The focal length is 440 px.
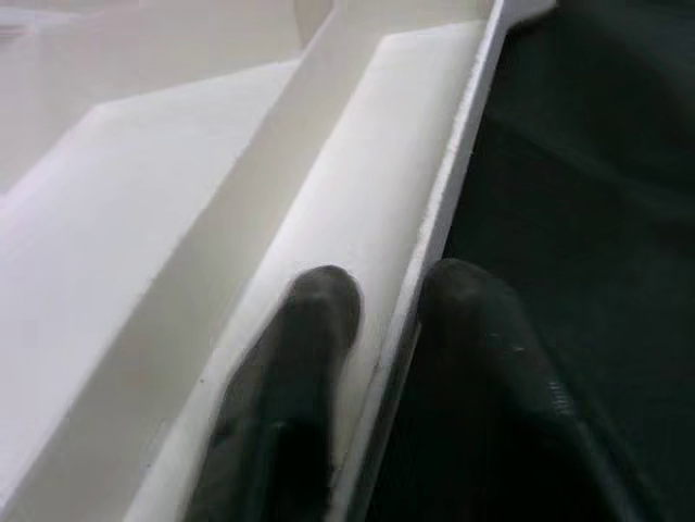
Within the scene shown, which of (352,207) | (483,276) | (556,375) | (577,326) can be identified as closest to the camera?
(556,375)

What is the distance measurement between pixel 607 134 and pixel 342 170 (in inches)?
3.81

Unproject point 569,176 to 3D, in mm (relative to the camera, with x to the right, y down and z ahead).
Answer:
(72, -27, 144)

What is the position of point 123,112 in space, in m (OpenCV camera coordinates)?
(-0.144, -0.093, 0.275)

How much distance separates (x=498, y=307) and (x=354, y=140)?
0.421 ft

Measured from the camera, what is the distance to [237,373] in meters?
0.07

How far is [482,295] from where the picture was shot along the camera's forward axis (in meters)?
0.07

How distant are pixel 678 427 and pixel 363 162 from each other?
0.420ft

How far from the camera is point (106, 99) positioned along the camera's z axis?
0.29 metres

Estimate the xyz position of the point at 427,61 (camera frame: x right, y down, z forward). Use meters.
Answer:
(0.034, -0.090, 0.199)

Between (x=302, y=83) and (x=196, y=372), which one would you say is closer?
(x=196, y=372)

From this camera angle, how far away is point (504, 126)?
162 mm

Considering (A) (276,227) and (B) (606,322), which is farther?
(A) (276,227)

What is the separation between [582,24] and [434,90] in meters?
0.08

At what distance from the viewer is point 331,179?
17.3cm

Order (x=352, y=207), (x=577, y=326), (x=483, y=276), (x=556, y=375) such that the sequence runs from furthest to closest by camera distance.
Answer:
1. (x=352, y=207)
2. (x=577, y=326)
3. (x=483, y=276)
4. (x=556, y=375)

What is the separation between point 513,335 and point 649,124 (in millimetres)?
134

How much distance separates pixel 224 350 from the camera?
0.414ft

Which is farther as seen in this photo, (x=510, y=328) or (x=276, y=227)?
(x=276, y=227)

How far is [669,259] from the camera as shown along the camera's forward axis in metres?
0.12

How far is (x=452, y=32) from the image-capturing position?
0.636 ft

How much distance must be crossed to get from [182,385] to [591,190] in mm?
137

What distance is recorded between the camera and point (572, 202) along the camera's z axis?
0.450 feet
